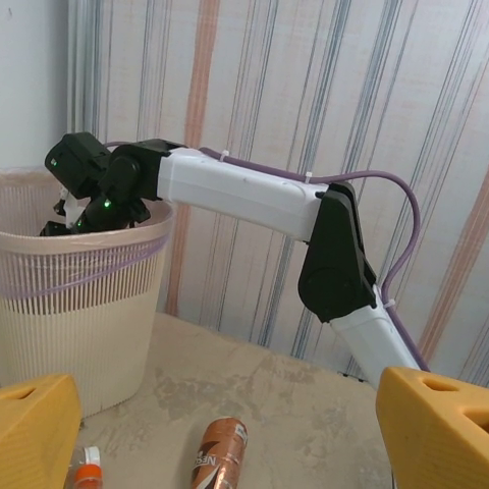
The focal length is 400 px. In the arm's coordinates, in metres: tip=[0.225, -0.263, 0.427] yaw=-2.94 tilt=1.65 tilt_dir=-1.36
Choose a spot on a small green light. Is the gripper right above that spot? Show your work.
Small green light: at (106, 204)
Where the gripper would land: below the picture
Offset right in the picture ~ -0.127 m
Offset up in the picture ~ 0.375 m
Picture right, in the arm's axes = (cos(yaw), sin(yaw)) = (cos(-2.94), sin(-2.94)) = (-0.980, -0.200)
Picture up, in the arm's axes = (-sin(yaw), cos(yaw)) = (0.200, -0.980)
Move = offset right * picture right + offset up * picture up = -0.127 * (-0.980, -0.200) + 0.375 * (0.200, -0.980) = (0.199, -0.342) m
Goal = tip + move = (0.225, -0.263) + (0.199, -0.342) = (0.424, -0.605) m
Length of the move = sqrt(0.199**2 + (-0.342)**2) = 0.396 m
Lined up (within 0.02 m)? 0.396 >= 0.02, so no
